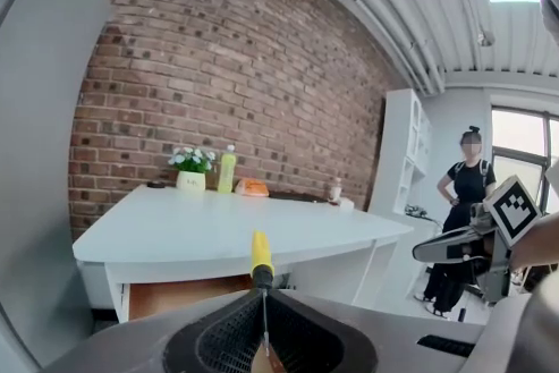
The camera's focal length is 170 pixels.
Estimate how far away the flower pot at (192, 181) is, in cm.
71.1
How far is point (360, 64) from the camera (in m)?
1.086
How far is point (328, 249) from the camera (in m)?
0.471
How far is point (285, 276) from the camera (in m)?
1.077
